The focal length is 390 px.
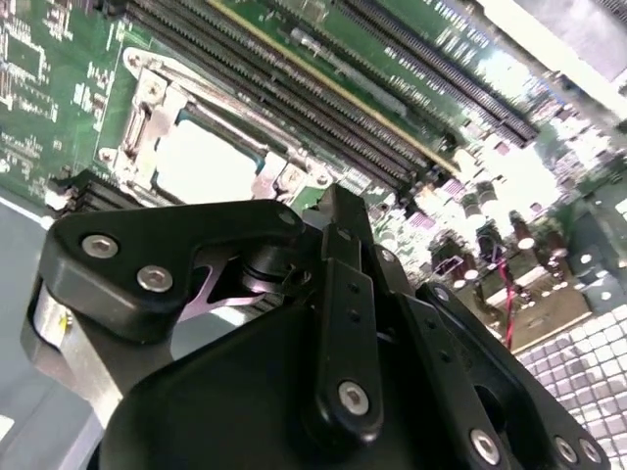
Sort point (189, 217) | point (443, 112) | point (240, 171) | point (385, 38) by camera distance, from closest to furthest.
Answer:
1. point (189, 217)
2. point (385, 38)
3. point (443, 112)
4. point (240, 171)

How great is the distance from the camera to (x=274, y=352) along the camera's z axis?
0.247 ft

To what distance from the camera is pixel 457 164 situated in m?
0.140

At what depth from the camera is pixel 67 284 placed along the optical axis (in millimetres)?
70

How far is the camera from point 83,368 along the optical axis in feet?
0.240

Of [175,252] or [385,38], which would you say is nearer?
[175,252]

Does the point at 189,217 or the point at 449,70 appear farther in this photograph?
the point at 449,70

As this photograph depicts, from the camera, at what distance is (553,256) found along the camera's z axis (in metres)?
0.174

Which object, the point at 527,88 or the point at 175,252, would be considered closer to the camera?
the point at 175,252

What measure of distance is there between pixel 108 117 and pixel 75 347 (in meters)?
0.142

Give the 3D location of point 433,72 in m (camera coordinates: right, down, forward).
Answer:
(0.043, -0.056, 0.136)

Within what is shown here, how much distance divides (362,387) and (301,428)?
1.2 centimetres

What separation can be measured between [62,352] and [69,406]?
0.426 feet

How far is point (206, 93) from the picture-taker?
16.3cm

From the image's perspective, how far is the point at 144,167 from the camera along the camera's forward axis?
0.617ft

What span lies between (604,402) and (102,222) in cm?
23.5

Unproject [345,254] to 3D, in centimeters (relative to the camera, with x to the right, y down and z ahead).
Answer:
(0.9, 0.6, 11.0)

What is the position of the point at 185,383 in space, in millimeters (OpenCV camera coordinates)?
(-20, 24, 61)

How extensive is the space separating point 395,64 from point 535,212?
0.306ft

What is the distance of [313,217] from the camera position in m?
0.133

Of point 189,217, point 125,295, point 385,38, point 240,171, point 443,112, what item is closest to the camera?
point 125,295

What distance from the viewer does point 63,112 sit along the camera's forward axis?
0.185 metres

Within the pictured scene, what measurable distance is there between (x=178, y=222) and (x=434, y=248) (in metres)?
0.141
